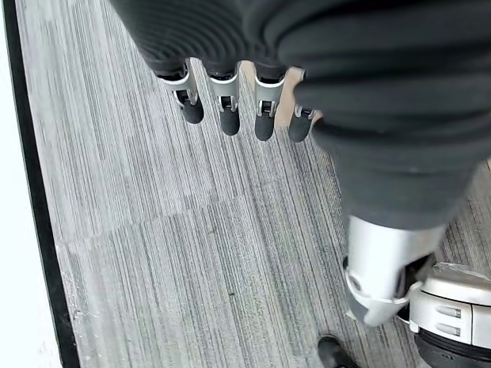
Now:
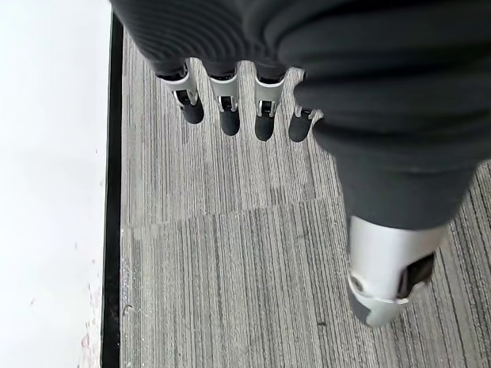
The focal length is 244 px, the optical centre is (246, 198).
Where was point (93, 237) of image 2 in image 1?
[28, 259]
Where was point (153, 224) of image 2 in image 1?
[86, 238]
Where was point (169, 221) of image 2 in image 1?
[101, 233]
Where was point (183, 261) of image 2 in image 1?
[119, 266]
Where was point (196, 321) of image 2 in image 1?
[138, 312]
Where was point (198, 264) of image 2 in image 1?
[132, 267]
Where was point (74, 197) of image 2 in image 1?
[1, 228]
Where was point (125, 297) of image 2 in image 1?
[72, 305]
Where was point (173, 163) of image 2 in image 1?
[95, 180]
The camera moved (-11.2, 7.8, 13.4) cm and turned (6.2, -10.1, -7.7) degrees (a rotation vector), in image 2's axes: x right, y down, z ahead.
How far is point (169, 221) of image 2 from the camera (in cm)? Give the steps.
In image 1: (101, 233)
Lens distortion: small
With the camera's turn undone = (101, 233) rotated by (-6.2, 10.1, 7.7) degrees = (148, 240)
Parallax in x = 148 - 169 = -21 px
Pixels from centre = 148 - 246 = -98 px
Depth = (focal length * move right - pixels from centre * move ahead) / parallax = (244 * (-11.2) - (-98) * 13.4) / (-21) = (-2732.8 - (-1313.2)) / (-21) = -1419.6 / (-21) = 67.6 cm
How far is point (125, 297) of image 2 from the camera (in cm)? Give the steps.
In image 1: (72, 305)
Lens distortion: small
With the camera's turn undone = (72, 305) rotated by (-6.2, 10.1, 7.7) degrees = (111, 304)
Parallax in x = 111 - 125 = -14 px
Pixels from centre = 111 - 246 = -135 px
Depth = (focal length * move right - pixels from centre * move ahead) / parallax = (244 * (-11.2) - (-135) * 13.4) / (-14) = (-2732.8 - (-1809)) / (-14) = -923.8 / (-14) = 66.0 cm
